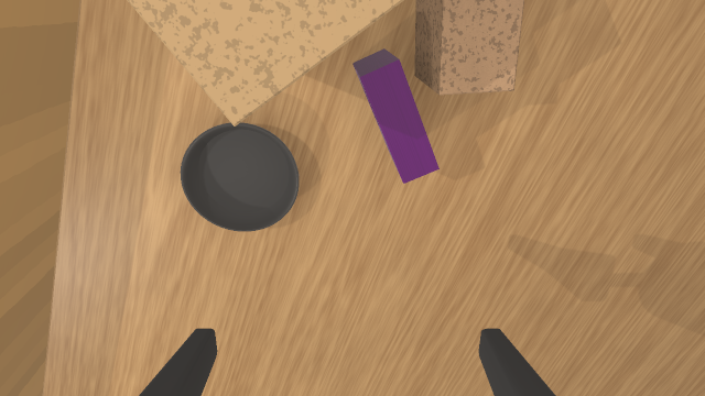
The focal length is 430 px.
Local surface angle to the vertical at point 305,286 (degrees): 90
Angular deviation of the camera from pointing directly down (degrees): 25
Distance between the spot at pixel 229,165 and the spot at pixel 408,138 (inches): 5.5
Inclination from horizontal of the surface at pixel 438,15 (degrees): 89
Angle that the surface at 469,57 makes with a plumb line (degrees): 90
